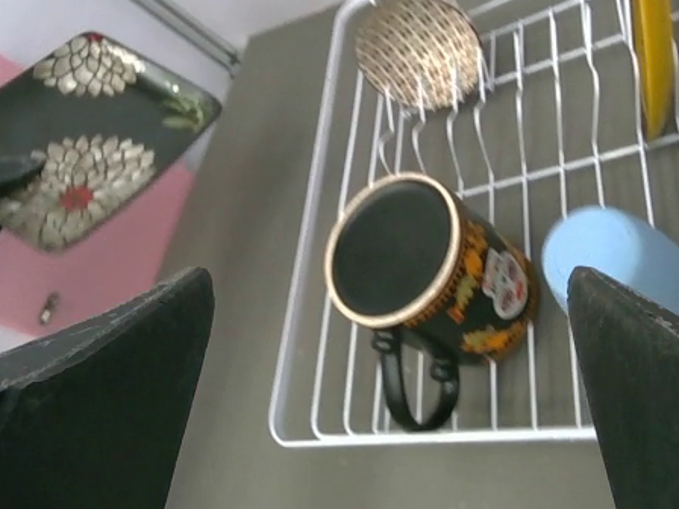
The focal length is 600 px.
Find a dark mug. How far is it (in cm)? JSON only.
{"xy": [420, 270], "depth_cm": 35.0}
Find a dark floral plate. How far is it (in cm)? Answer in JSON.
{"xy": [96, 111], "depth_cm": 54.7}
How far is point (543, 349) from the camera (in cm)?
42.1
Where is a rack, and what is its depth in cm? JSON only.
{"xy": [544, 141], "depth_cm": 50.1}
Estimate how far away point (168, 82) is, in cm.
54.4
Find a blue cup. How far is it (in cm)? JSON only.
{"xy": [602, 238], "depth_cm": 29.6}
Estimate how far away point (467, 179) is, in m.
0.535
